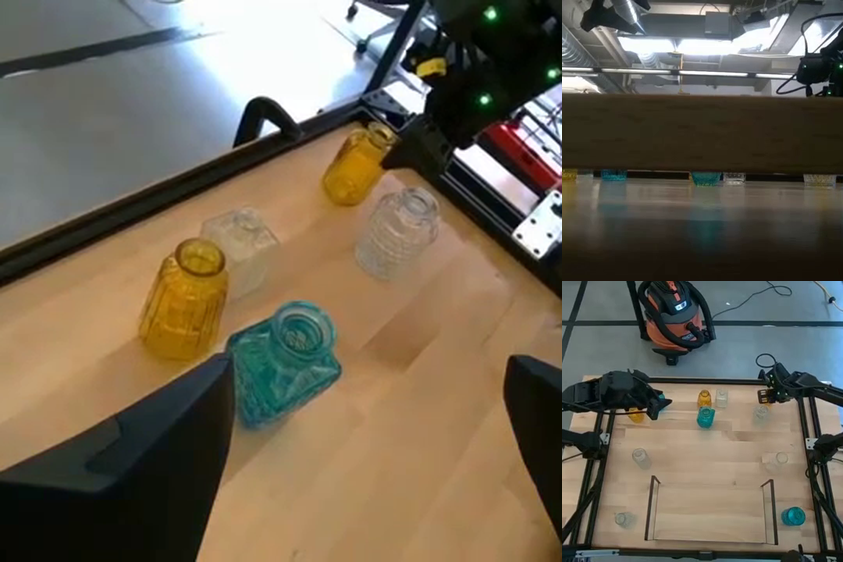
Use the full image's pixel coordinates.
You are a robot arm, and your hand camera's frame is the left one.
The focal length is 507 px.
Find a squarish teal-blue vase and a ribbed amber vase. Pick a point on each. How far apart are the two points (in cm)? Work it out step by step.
Squarish teal-blue vase: pixel (284, 362), depth ≈ 35.5 cm
Ribbed amber vase: pixel (186, 297), depth ≈ 37.9 cm
Offset across the image ≈ 8.8 cm
Depth offset = 37.9 − 35.5 = 2.4 cm
Total distance = √(offset across the image² + depth offset²) = √(8.8² + 2.4²) = 9.1 cm
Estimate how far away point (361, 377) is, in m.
0.500
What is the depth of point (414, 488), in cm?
45.2
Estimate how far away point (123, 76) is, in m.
2.018
